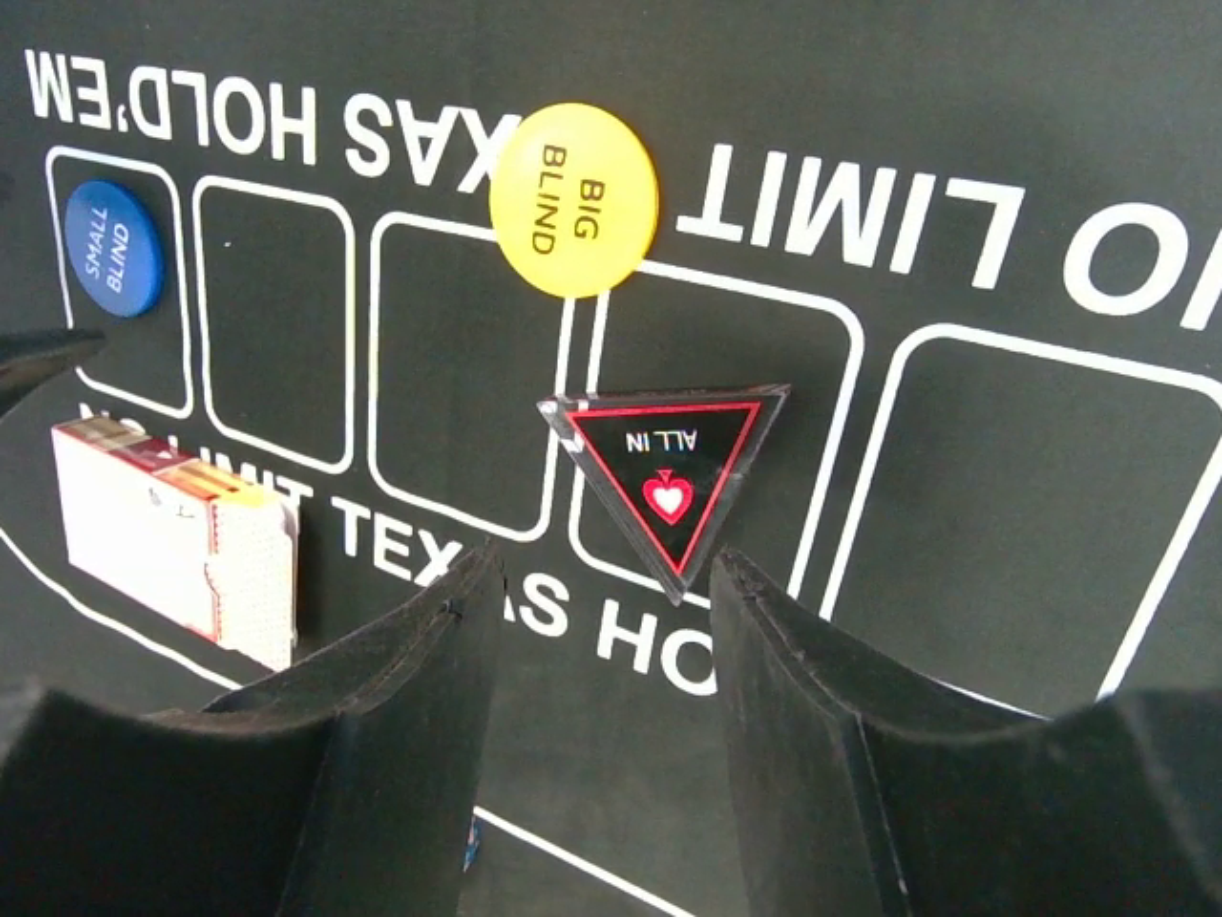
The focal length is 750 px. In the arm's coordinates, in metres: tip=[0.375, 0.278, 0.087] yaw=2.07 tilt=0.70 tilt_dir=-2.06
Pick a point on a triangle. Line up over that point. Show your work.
Triangle: pixel (663, 457)
Spot straight below the gripper: (702, 478)
Error right in the picture ~ -0.011 m
Error up in the picture ~ 0.004 m
Picture right, in the arm's axes = (cos(yaw), sin(yaw)) = (cos(2.07), sin(2.07)) = (-0.479, 0.878)
Picture up, in the arm's axes = (-sin(yaw), cos(yaw)) = (-0.878, -0.479)
Move = error right * picture right + error up * picture up = -0.011 * (-0.479, 0.878) + 0.004 * (-0.878, -0.479) = (0.002, -0.012) m
Target = tip + move = (0.375, 0.278) + (0.002, -0.012) = (0.377, 0.266) m
Length of the move = sqrt(0.002**2 + (-0.012)**2) = 0.012 m
Lined up already (within 0.02 m)? 0.012 < 0.02, so yes
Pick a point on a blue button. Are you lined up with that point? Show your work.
Blue button: pixel (117, 258)
Spot straight below the gripper: (702, 478)
Error right in the picture ~ -0.230 m
Error up in the picture ~ 0.055 m
Picture right, in the arm's axes = (cos(yaw), sin(yaw)) = (cos(2.07), sin(2.07)) = (-0.479, 0.878)
Picture up, in the arm's axes = (-sin(yaw), cos(yaw)) = (-0.878, -0.479)
Move = error right * picture right + error up * picture up = -0.230 * (-0.479, 0.878) + 0.055 * (-0.878, -0.479) = (0.062, -0.228) m
Target = tip + move = (0.375, 0.278) + (0.062, -0.228) = (0.437, 0.050) m
Length of the move = sqrt(0.062**2 + (-0.228)**2) = 0.236 m
Lined up (within 0.02 m)? 0.236 >= 0.02, so no
